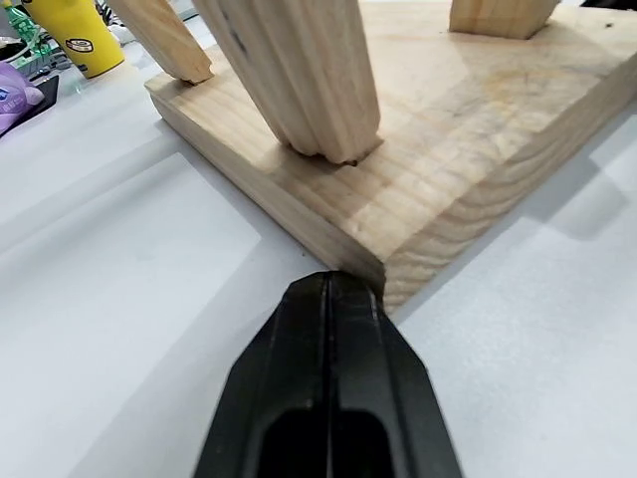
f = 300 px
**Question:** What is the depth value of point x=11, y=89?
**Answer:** roughly 38.4cm

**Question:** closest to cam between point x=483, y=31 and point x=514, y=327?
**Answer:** point x=514, y=327

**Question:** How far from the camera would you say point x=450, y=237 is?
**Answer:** roughly 8.2cm

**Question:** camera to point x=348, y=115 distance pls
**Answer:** roughly 8.2cm

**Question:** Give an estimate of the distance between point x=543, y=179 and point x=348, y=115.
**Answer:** roughly 7.3cm

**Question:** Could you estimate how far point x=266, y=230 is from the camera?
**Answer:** roughly 13.0cm

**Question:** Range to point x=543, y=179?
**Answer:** roughly 10.4cm

